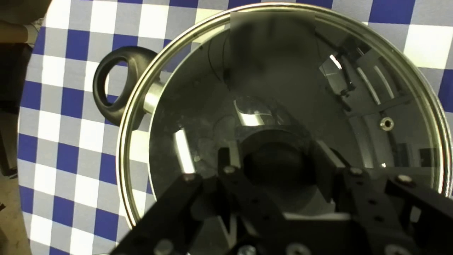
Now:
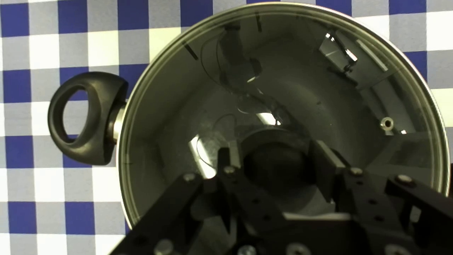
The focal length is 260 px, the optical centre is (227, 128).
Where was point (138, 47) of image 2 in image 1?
[184, 25]
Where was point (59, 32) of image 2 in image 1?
[118, 1]
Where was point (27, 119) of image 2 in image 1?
[82, 75]
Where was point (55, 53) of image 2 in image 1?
[112, 19]
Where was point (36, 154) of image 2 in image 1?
[85, 107]
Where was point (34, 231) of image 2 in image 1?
[75, 172]
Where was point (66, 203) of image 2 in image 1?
[102, 154]
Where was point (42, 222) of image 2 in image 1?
[82, 165]
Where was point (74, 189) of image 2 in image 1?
[110, 144]
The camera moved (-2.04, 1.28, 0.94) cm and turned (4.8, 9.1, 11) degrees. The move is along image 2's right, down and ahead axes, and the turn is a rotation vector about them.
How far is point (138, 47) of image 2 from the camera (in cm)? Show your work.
In image 1: (184, 25)
Lens distortion: small
Without the rotation = (184, 25) rotated by (-4.8, -9.1, -11) degrees = (125, 59)
Shift in x = 125 - 138 = -13 px
Pixels from centre = 125 - 227 = -102 px
Depth = (focal length * move right - pixels from centre * move ahead) / shift = (260 * (-2.04) - (-102) * 0.94) / (-13) = (-530.4 - (-95.88)) / (-13) = -434.52 / (-13) = 33.4 cm
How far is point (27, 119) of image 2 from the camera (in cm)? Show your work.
In image 1: (82, 75)
Lens distortion: small
Without the rotation = (82, 75) rotated by (-4.8, -9.1, -11) degrees = (18, 128)
Shift in x = 18 - 27 = -9 px, too small to triangulate
Estimated depth: about 35.2 cm
